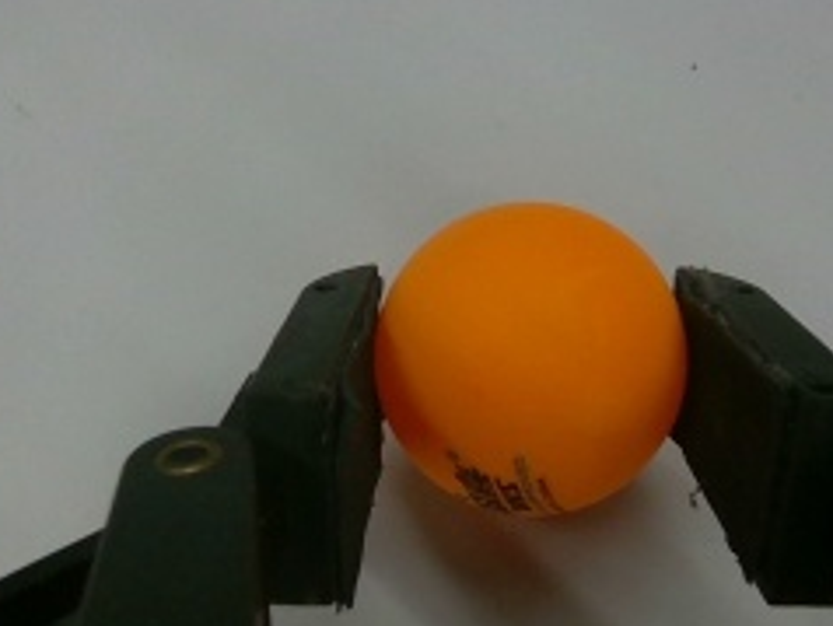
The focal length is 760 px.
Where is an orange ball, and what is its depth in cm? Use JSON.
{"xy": [530, 354], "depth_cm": 7.2}
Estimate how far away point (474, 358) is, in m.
0.073
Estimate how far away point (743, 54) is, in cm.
16.2
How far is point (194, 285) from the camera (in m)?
0.130
